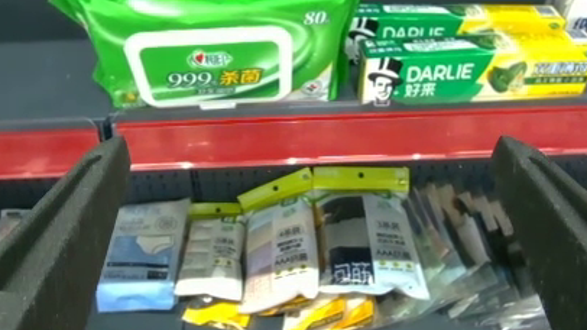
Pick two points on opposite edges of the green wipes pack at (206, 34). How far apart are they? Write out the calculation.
Physical size ≈ 18.0 cm
Edge pixels: (93, 43), (348, 24)
Size in the image = sqrt((348 - 93)^2 + (43 - 24)^2) = 256 px
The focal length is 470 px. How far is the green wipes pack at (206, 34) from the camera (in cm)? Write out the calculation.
Depth = focal length * physical size / size in the image = 470 * 18.0 / 256 = 33.0 cm
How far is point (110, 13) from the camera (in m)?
0.313
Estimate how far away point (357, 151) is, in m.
0.407
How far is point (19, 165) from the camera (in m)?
0.397
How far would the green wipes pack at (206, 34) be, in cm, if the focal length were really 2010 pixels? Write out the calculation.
Depth = focal length * physical size / size in the image = 2010 * 18.0 / 256 = 141.3 cm
